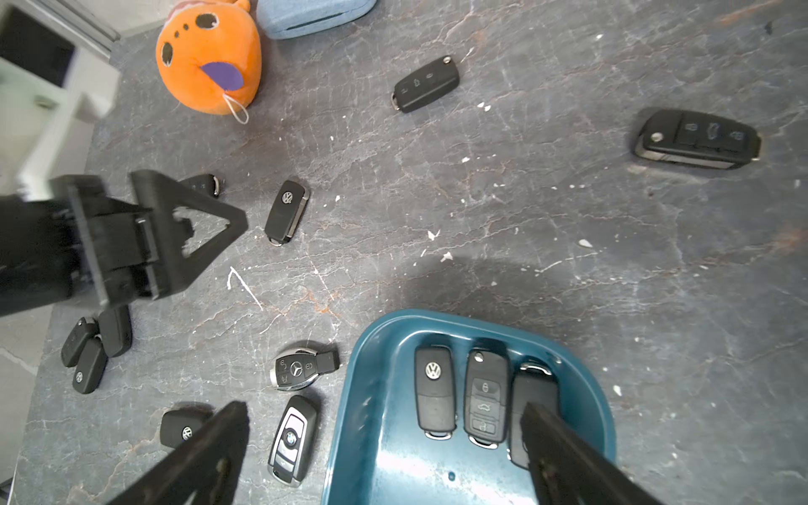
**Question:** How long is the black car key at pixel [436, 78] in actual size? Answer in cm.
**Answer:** approximately 6.9 centimeters

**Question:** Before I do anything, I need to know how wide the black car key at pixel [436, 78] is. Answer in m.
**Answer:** approximately 0.035 meters

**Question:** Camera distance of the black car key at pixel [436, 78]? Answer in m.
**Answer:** approximately 0.276 meters

